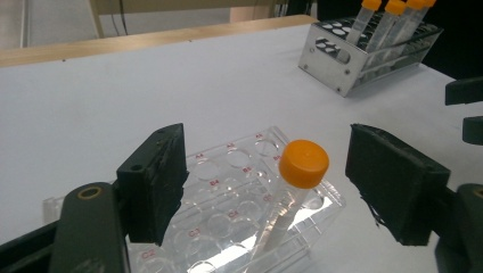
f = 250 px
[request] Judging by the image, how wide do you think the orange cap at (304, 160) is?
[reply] 0.8 in
